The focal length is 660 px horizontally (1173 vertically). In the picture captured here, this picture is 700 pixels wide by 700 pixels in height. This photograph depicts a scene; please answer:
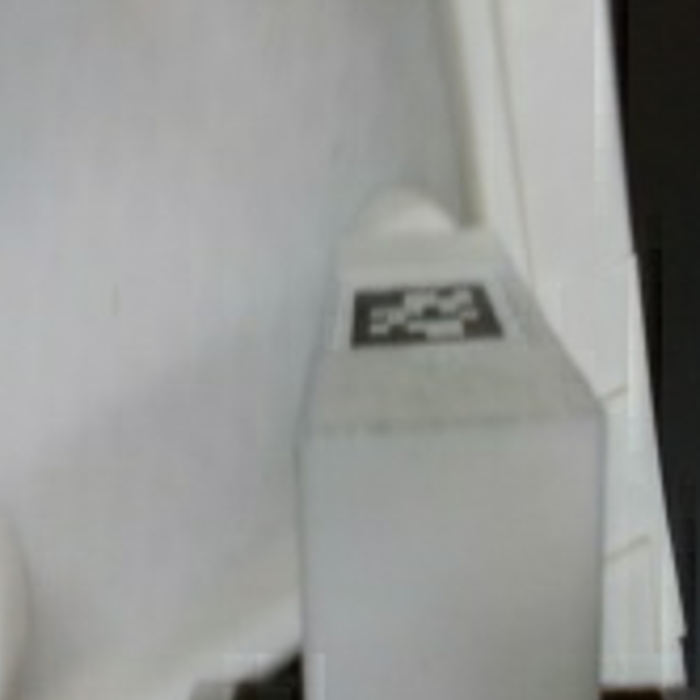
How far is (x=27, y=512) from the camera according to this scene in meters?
0.17

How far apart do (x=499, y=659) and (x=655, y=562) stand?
0.09m

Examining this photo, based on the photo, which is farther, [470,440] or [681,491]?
[681,491]

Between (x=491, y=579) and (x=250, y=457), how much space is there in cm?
11.1

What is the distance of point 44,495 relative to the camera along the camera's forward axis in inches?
6.73

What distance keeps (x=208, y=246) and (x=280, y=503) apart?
40mm

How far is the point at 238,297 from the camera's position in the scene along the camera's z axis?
0.542ft

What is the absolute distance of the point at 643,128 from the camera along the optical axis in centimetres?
16.1

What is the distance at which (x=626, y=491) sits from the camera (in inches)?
5.53

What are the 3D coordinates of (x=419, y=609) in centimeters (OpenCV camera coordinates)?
(0.7, 1.5, 6.6)

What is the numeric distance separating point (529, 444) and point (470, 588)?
0.033 ft

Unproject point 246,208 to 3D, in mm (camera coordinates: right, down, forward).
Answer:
(-25, -19, 163)

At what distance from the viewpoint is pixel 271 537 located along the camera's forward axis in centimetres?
17.2

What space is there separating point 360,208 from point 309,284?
16mm

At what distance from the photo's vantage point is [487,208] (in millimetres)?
136

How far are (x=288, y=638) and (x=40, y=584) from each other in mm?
69

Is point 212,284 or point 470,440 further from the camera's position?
point 212,284

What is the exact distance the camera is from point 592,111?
0.13 metres

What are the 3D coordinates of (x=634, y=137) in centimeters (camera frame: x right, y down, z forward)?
(7.0, -3.0, 16.1)

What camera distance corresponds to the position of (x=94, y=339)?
0.17 meters

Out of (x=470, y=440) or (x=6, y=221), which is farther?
(x=6, y=221)
